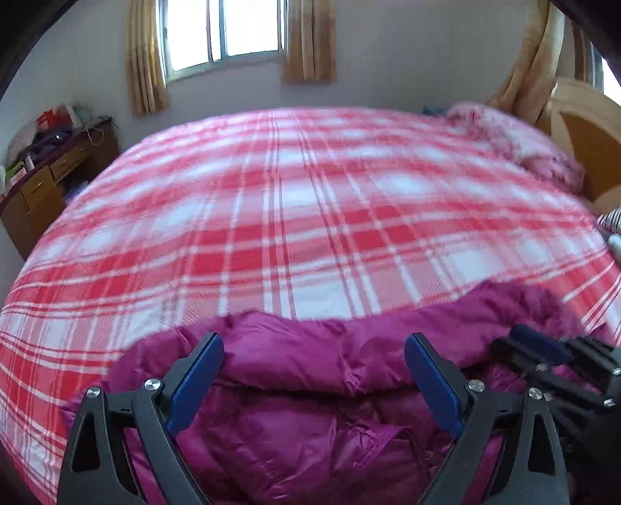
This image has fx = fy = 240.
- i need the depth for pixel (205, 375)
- Depth: 9.1 cm.
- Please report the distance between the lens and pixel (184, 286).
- I'd estimate 21.2 cm.
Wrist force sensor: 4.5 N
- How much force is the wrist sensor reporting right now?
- The wrist sensor is reporting a force of 4.5 N.
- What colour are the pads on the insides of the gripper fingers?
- Dark blue
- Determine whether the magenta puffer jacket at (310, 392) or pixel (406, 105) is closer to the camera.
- The magenta puffer jacket at (310, 392), by the look of it.
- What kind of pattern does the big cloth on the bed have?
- It has a plaid pattern of crossing red and white stripes.
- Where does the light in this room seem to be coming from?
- Daylight through the windows
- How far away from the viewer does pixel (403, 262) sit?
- Somewhere near 23.1 cm.
